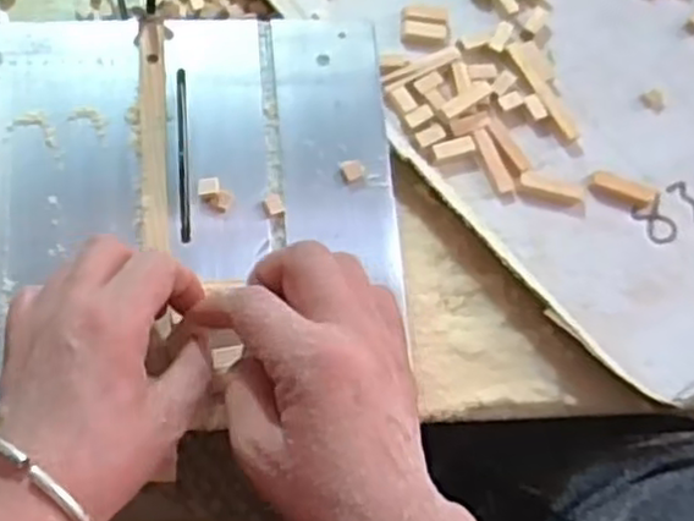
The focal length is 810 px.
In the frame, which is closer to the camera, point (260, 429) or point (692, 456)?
point (260, 429)

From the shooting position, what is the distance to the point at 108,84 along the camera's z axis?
1.462 feet

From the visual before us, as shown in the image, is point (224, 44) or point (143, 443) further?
point (224, 44)

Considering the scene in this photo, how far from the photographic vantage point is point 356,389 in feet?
1.069

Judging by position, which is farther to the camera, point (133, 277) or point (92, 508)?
point (133, 277)

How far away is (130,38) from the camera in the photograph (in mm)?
457

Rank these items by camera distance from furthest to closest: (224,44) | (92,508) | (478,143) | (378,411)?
1. (478,143)
2. (224,44)
3. (378,411)
4. (92,508)

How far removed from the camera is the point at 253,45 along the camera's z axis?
47.6 centimetres

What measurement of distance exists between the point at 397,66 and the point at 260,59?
0.436 feet

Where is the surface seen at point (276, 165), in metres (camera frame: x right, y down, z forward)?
(-0.041, -0.052, 0.453)

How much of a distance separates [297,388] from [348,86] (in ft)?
0.711

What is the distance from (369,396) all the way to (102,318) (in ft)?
0.369

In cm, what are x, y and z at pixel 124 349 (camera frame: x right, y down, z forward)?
(-9.2, 3.7, 32.2)

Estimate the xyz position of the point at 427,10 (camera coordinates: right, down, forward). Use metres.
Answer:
(0.049, -0.174, 0.596)

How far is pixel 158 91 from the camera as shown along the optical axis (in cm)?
44.9

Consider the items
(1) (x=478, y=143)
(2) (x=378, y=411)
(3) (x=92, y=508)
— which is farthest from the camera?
(1) (x=478, y=143)

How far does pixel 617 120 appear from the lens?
1.989 ft

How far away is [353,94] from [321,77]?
21mm

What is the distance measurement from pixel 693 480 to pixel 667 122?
248 millimetres

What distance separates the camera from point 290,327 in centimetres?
33.1

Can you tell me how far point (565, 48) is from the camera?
24.28 inches

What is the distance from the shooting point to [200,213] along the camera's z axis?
1.426ft

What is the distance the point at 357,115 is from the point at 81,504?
26.8cm
